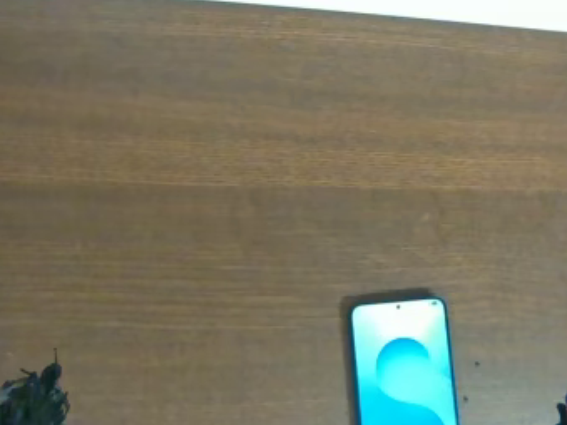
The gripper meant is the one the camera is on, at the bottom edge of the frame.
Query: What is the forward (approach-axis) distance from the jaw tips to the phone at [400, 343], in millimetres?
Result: 251 millimetres.
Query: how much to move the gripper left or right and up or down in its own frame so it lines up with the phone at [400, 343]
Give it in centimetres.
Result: 5.8 centimetres to the right / 18.7 centimetres down.
